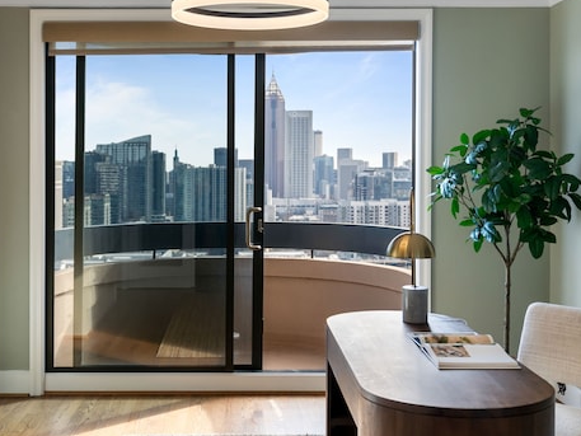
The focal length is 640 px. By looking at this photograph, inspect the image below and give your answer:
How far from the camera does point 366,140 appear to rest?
4.72 m

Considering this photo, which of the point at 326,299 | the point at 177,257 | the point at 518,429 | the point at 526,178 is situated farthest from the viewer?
the point at 326,299

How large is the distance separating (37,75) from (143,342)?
1.82m

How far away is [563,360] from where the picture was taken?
2721 mm

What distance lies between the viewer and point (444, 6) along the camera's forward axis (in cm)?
404

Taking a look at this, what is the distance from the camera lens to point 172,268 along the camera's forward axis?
4160 mm

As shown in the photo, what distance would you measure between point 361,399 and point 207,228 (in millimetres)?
2414

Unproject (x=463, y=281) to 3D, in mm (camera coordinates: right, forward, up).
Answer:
(1075, 4092, -396)

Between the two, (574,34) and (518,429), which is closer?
(518,429)

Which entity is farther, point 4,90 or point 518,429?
point 4,90

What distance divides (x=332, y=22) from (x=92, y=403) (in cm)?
277

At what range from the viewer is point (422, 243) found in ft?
8.47

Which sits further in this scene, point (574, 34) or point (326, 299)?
point (326, 299)

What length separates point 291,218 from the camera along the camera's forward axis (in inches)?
191

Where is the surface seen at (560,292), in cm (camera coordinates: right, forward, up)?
(163, 400, -45)

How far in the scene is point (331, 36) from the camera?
13.1ft

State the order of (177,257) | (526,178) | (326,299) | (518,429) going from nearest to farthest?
(518,429) → (526,178) → (177,257) → (326,299)

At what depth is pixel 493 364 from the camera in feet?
6.96

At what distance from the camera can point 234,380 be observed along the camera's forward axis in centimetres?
411

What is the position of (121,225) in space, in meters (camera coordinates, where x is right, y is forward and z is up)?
(-1.10, 4.11, -0.05)

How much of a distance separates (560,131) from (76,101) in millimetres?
2998

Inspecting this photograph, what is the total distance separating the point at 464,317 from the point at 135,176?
2.27 m

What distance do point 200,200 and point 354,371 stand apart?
232cm
